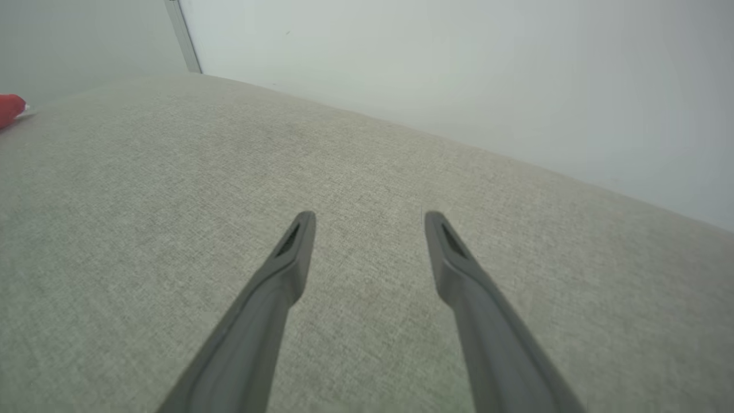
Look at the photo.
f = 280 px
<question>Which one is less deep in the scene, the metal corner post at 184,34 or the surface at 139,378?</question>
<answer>The surface at 139,378.</answer>
